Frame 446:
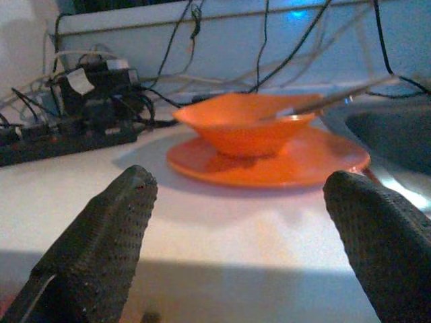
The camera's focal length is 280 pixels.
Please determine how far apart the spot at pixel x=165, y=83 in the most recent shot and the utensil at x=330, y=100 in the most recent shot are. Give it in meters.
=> Roughly 0.470 meters.
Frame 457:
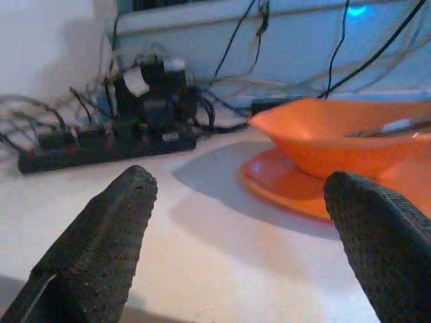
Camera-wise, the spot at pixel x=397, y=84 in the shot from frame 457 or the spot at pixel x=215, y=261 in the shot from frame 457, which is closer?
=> The spot at pixel x=215, y=261 in the shot from frame 457.
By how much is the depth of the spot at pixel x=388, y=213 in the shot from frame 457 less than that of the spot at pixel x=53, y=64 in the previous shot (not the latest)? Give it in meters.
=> 0.593 meters.
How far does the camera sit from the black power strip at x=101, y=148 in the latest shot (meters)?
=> Roughly 0.390 meters.
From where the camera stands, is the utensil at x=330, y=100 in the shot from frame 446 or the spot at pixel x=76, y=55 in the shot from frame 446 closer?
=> The utensil at x=330, y=100 in the shot from frame 446.
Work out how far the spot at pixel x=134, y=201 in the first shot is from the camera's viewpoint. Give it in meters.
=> Roughly 0.082 meters.
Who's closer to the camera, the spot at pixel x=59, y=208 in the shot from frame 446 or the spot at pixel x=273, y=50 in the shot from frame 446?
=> The spot at pixel x=59, y=208 in the shot from frame 446.
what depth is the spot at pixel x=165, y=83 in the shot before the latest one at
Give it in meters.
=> Roughly 0.680 meters.
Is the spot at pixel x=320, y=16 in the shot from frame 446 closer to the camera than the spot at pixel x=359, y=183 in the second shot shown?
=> Nope.
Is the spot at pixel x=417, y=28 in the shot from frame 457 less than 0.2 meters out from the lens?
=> Nope.
